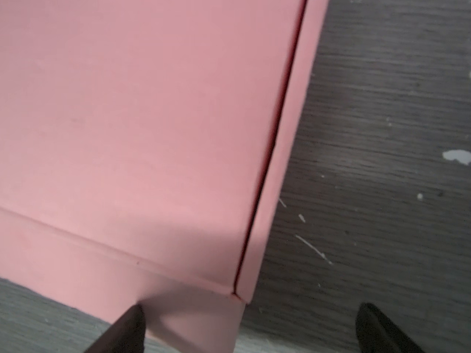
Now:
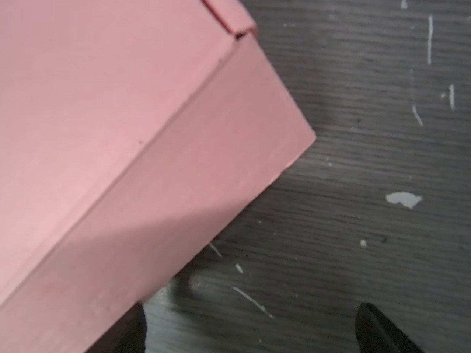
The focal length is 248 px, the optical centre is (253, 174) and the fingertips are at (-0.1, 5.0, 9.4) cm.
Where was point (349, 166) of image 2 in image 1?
[408, 126]
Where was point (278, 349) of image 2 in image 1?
[336, 293]
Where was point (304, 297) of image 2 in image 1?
[362, 246]
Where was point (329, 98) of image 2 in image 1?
[390, 65]
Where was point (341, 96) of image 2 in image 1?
[402, 63]
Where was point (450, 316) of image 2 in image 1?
out of view
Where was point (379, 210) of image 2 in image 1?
[435, 166]
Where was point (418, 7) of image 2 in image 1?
out of view
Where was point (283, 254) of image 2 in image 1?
[344, 206]
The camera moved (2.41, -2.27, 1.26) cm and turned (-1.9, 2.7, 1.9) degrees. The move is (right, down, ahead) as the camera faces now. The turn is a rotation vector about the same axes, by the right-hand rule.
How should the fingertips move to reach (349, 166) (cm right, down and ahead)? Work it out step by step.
Same point in image 1: (408, 126)
Lens distortion: small
With the camera's turn undone = (408, 126) rotated by (1.9, -2.7, -1.9) degrees = (391, 114)
Shift in y = 114 - 166 = -52 px
Pixels from centre = 114 - 174 = -60 px
Depth = (focal length × move down - pixels from centre × move ahead) / shift = (248 × (-2.27) - (-60) × 1.26) / (-52) = (-562.96 - (-75.6)) / (-52) = -487.36 / (-52) = 9.4 cm
Right of the camera = (x - centre x) × depth / focal length = (349 - 253) × 9.4 / 248 = 3.6 cm
Down from the camera = (y - centre y) × depth / focal length = (166 - 174) × 9.4 / 248 = -0.3 cm
From the fingertips = (right, down, depth) - fingertips = (3.6, -0.3, 9.4) - (-0.1, 5.0, 9.4) = (3.7, -5.3, 0.0) cm
If I closed now, would that point be between the fingertips? no
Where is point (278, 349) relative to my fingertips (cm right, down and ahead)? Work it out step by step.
Same point in image 1: (336, 293)
Lens distortion: small
With the camera's turn undone = (336, 293) rotated by (1.9, -2.7, -1.9) degrees = (326, 279)
Shift in y = 279 - 349 = -70 px
Pixels from centre = 279 - 174 = 105 px
Depth = (focal length × move down - pixels from centre × move ahead) / shift = (248 × (-2.27) - 105 × 1.26) / (-70) = (-562.96 - 132.3) / (-70) = -695.26 / (-70) = 9.9 cm
Right of the camera ≈ 1.0 cm
Down from the camera ≈ 6.6 cm
From the fingertips = (right, down, depth) - fingertips = (1.0, 6.6, 9.9) - (-0.1, 5.0, 9.4) = (1.1, 1.6, 0.5) cm
If I closed now, would that point be between the fingertips? maybe
